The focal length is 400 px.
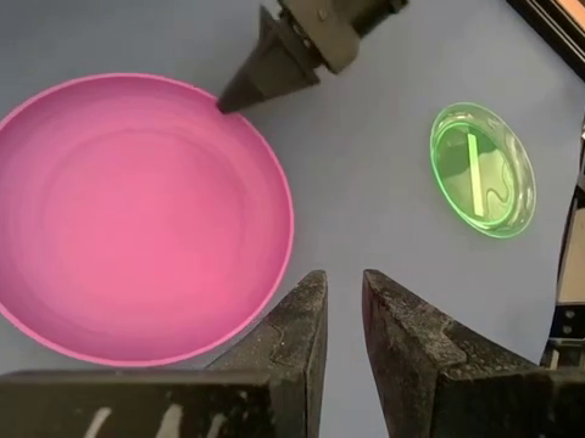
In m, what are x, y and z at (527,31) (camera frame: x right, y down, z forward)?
(0.339, -0.272, 0.550)

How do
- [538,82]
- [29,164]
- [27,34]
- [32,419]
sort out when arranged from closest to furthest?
1. [32,419]
2. [29,164]
3. [27,34]
4. [538,82]

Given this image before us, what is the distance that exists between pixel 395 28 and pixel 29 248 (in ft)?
1.32

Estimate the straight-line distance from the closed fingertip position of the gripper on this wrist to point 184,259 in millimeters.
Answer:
181

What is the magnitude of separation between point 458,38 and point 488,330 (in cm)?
35.0

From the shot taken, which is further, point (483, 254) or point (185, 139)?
point (483, 254)

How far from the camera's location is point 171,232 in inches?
10.59

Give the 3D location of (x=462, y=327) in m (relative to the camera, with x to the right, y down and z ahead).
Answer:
(0.031, 0.020, 0.069)

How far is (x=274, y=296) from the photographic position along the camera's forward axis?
0.29 meters

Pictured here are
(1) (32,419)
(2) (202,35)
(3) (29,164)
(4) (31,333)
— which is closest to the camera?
(1) (32,419)

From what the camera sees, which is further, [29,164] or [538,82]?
[538,82]

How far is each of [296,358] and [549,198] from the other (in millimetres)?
511

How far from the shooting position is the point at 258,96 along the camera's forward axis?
0.891ft

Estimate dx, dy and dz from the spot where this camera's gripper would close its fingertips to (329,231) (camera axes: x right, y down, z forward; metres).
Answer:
(0.015, -0.010, 0.215)

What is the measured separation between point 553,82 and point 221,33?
48.0cm

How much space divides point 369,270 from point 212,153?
0.688 ft

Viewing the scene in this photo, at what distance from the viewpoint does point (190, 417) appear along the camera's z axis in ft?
0.12

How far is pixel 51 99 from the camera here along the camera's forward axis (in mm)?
253

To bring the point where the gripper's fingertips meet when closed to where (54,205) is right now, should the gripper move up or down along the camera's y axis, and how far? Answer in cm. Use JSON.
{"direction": "up", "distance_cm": 2.9}

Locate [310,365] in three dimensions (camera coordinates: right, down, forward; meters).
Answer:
(0.003, 0.023, 0.062)

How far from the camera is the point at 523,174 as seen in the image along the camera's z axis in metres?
0.44

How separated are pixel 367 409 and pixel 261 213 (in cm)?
16.8

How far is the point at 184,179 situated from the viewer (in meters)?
0.28

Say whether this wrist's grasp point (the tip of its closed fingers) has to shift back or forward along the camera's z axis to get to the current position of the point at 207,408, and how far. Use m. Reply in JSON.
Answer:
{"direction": "back", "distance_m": 0.073}

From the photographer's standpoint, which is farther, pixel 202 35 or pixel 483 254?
pixel 483 254

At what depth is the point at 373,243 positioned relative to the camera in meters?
0.34

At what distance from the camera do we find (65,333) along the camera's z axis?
0.22m
